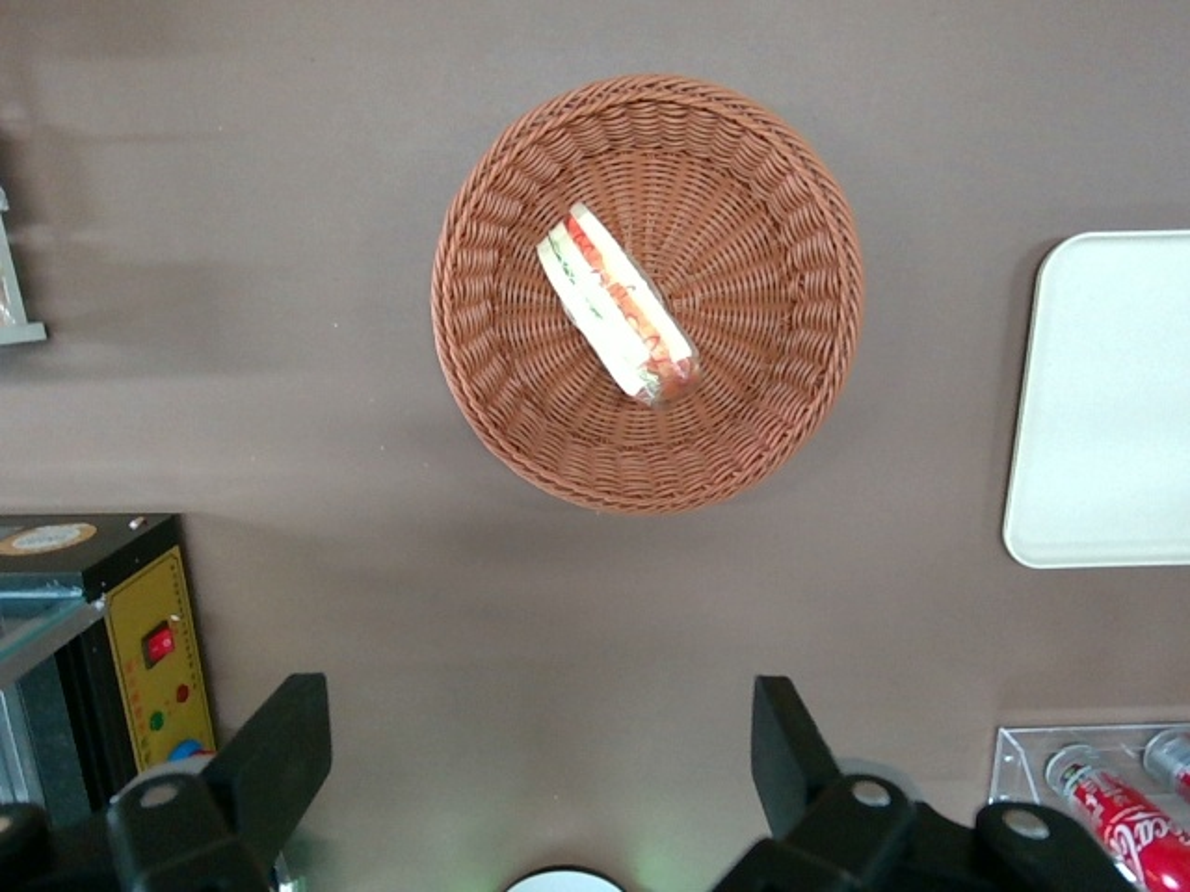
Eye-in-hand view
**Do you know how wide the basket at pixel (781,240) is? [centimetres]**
Approximately 29.0 centimetres.

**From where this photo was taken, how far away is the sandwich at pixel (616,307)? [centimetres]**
Approximately 44.8 centimetres.

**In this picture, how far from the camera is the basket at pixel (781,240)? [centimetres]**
Approximately 51.7 centimetres.

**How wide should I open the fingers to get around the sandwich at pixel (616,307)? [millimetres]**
Approximately 52 millimetres.

